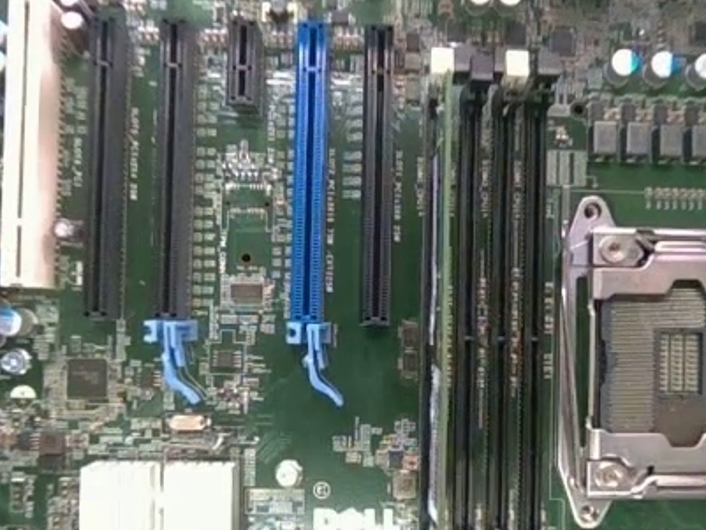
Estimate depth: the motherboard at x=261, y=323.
roughly 0.215 m
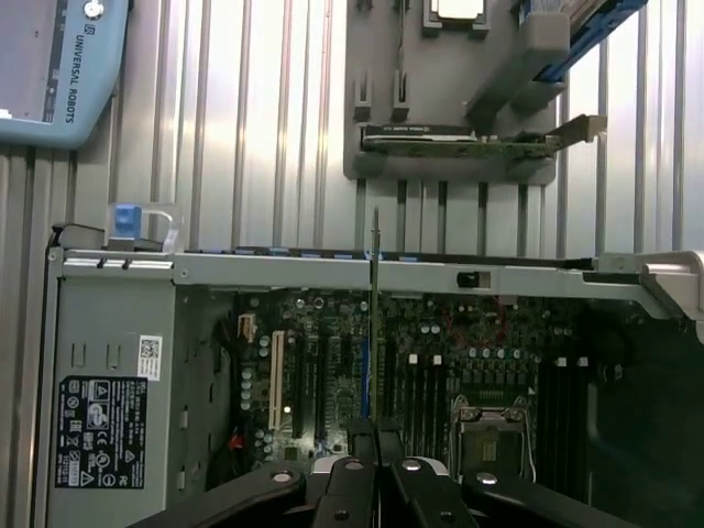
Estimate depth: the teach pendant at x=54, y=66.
roughly 0.384 m
